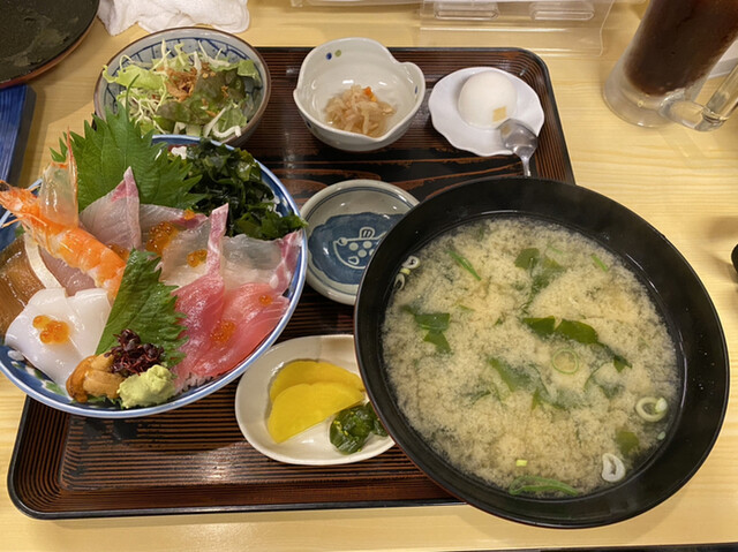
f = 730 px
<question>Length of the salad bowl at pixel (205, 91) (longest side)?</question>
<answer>0.136 m</answer>
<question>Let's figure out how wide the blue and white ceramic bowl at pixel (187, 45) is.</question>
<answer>0.129 m</answer>
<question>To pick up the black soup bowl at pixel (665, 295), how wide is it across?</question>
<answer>0.219 m</answer>
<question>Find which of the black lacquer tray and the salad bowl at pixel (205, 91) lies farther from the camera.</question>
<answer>The salad bowl</answer>
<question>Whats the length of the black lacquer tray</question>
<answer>0.387 m</answer>
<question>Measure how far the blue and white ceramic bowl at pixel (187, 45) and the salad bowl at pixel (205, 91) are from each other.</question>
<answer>0.057 m</answer>
